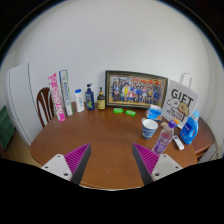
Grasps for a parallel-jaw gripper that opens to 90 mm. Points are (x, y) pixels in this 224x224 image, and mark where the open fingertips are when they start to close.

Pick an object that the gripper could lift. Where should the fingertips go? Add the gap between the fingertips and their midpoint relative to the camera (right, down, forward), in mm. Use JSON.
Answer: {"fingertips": [[141, 129], [155, 132]], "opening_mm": 90, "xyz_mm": [207, 112, 463]}

